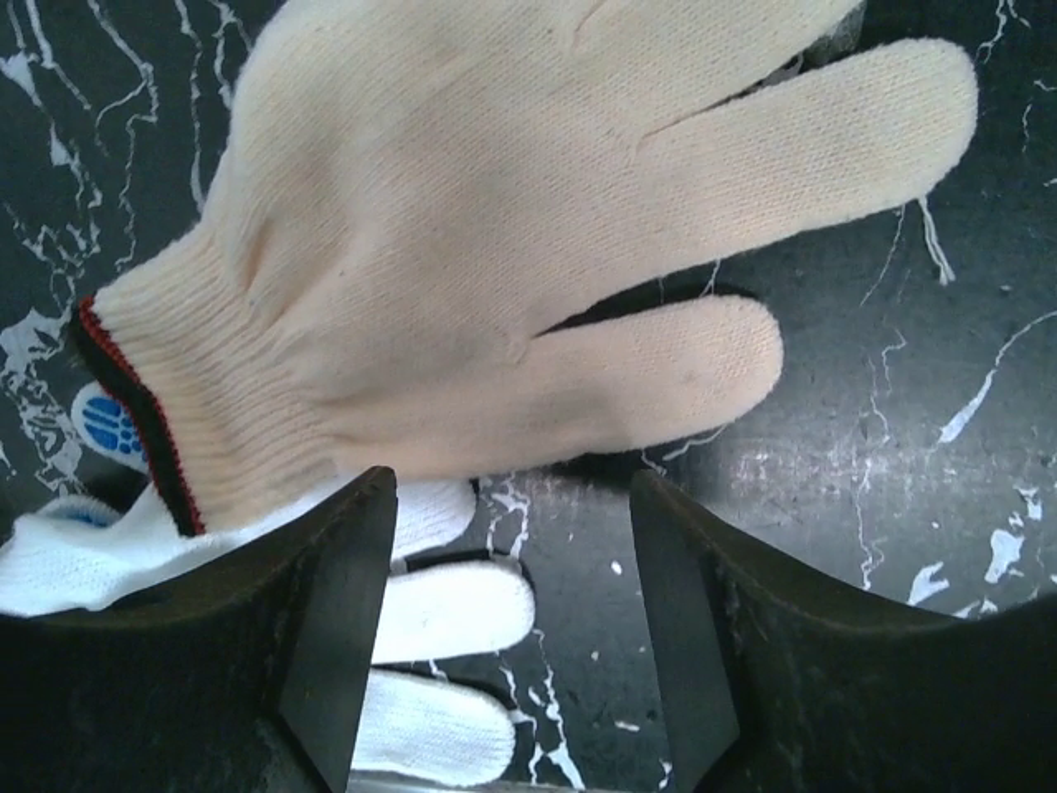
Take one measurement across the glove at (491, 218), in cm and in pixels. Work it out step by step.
True span: about 20.7 cm
Edges: (86, 299), (972, 122)
Span in pixels = sqrt((972 - 86)^2 + (299 - 122)^2) = 904 px
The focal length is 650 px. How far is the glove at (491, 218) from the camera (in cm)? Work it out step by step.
Depth = focal length * true span / span in pixels = 650 * 20.7 / 904 = 14.9 cm
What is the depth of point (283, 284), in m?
0.152
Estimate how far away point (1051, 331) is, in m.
0.139
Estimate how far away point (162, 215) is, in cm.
16.7
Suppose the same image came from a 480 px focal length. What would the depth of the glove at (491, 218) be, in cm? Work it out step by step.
Depth = focal length * true span / span in pixels = 480 * 20.7 / 904 = 11.0 cm
